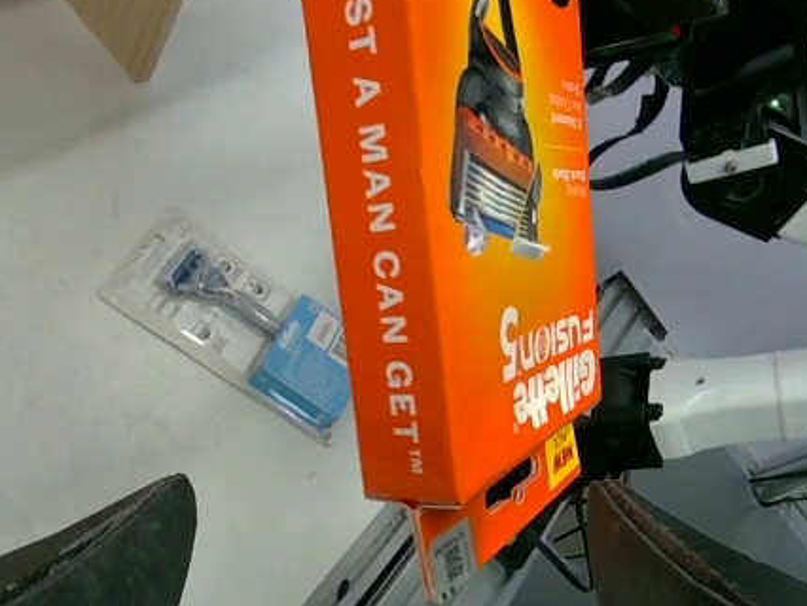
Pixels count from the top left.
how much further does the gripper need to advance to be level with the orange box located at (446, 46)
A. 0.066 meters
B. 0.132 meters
A

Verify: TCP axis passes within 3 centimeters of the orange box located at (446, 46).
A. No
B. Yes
A

